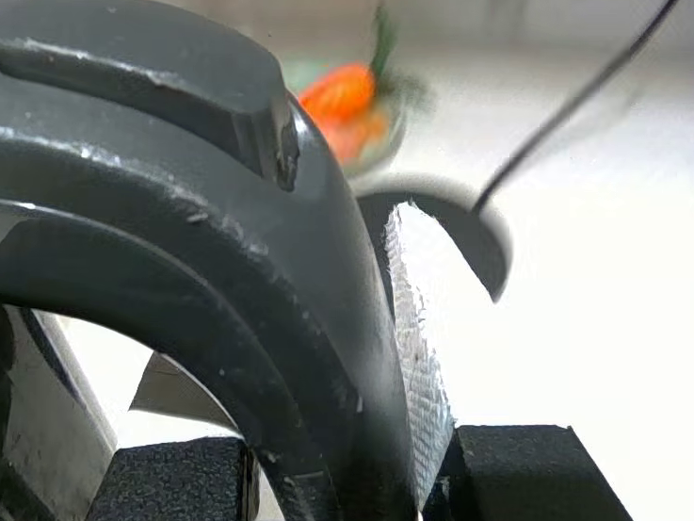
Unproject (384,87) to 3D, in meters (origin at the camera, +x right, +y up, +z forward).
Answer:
(0.036, 0.173, 0.623)

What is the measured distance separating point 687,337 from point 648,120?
0.224 metres

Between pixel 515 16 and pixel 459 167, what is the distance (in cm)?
13.9

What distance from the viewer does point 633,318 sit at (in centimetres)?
44.6

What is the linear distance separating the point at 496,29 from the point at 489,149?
0.106m

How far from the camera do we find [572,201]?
53.4cm

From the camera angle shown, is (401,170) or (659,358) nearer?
(659,358)

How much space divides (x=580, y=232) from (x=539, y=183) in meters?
0.064

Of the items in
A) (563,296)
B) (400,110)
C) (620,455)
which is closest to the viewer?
(620,455)

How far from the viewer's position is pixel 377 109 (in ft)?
1.930

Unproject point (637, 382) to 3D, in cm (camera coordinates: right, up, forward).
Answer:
(18.2, -7.7, 41.0)

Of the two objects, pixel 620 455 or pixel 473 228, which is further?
pixel 473 228

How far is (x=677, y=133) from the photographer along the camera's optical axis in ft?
1.851

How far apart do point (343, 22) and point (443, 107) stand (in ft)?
0.430

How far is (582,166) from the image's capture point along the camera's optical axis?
1.835ft

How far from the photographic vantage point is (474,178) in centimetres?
55.3

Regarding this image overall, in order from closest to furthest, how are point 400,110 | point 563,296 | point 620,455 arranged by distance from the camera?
1. point 620,455
2. point 563,296
3. point 400,110

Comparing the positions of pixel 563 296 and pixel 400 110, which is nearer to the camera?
pixel 563 296

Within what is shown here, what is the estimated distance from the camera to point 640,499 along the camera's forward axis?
1.165ft

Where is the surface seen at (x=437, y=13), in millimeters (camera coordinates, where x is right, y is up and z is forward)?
(83, 231, 590)

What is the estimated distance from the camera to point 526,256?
486mm

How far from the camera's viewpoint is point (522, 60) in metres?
0.576

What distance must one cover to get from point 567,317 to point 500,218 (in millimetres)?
107
